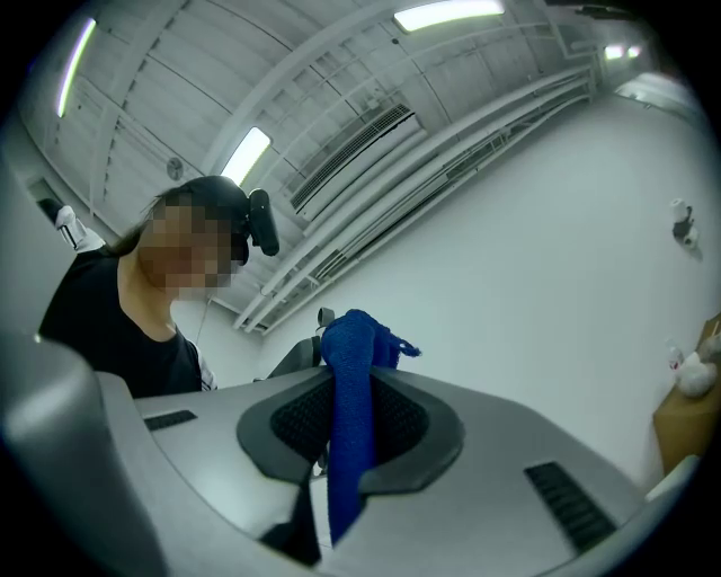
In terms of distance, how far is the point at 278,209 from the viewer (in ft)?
5.172

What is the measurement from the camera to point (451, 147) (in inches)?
41.93

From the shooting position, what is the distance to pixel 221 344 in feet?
6.158

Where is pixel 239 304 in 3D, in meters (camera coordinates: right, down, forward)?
(-1.764, 0.320, 2.228)

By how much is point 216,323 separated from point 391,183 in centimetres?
276.8

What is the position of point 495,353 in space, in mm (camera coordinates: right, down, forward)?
(635, 324, 629)

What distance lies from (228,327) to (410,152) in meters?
2.997

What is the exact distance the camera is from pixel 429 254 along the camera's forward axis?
3.942 ft

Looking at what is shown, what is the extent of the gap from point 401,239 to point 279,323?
77.55 inches

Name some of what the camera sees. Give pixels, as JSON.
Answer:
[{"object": "blue cloth", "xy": [347, 373]}]

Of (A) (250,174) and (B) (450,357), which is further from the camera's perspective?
(A) (250,174)

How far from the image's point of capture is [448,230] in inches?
46.59

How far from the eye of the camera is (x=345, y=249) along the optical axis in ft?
5.573

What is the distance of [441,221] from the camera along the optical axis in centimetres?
128.0

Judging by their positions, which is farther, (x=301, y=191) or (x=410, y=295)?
(x=301, y=191)

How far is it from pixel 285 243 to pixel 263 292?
0.614 m

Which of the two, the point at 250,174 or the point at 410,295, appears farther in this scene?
the point at 250,174

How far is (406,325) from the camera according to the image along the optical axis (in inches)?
41.22
